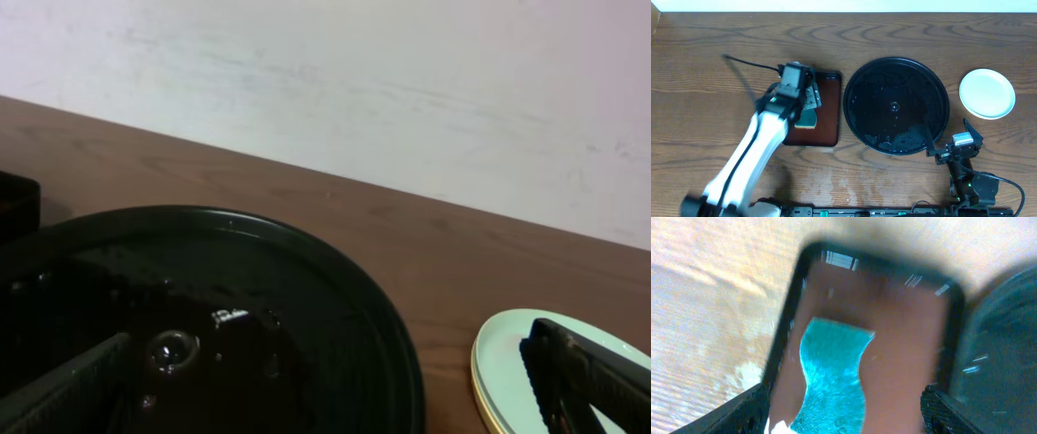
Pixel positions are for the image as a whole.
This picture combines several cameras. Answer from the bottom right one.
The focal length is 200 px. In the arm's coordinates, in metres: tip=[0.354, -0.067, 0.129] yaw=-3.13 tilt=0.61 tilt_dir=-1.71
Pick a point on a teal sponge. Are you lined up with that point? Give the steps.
Teal sponge: at (831, 367)
Going straight down, the gripper lands at: (833, 373)
Offset right in the image ≈ -0.002 m
Offset up in the image ≈ 0.006 m
Image right, in the arm's axes = (cos(yaw), sin(yaw)) = (cos(-3.13), sin(-3.13)) = (-1.000, -0.012)
Image up, in the arm's axes = (-sin(yaw), cos(yaw)) = (0.012, -1.000)
Move = offset right × image right + offset up × image up = -0.002 × (-1.000, -0.012) + 0.006 × (0.012, -1.000) = (0.002, -0.006) m
Goal = tip + move = (0.354, -0.067) + (0.002, -0.006) = (0.356, -0.073) m
Length of the move = √(0.002² + (-0.006)²) = 0.006 m
Lined up (within 0.02 m)? 0.006 < 0.02, so yes
